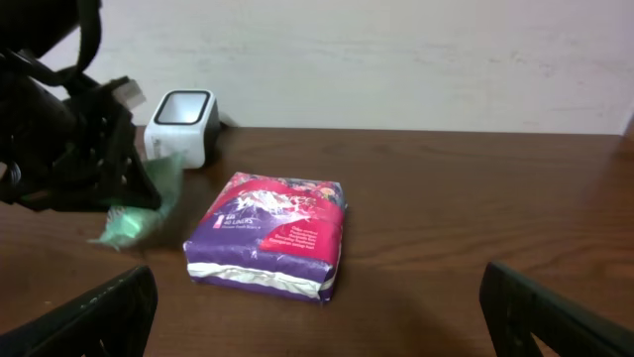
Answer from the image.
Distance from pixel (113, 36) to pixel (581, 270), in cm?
Approx. 72.5 centimeters.
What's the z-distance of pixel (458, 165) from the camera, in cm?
Approx. 48.6 centimeters.
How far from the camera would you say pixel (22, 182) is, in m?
Approx. 0.218 meters.
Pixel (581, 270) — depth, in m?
Approx. 0.311 meters.
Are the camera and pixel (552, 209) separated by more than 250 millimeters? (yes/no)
Yes.
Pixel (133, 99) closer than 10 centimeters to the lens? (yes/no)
No.
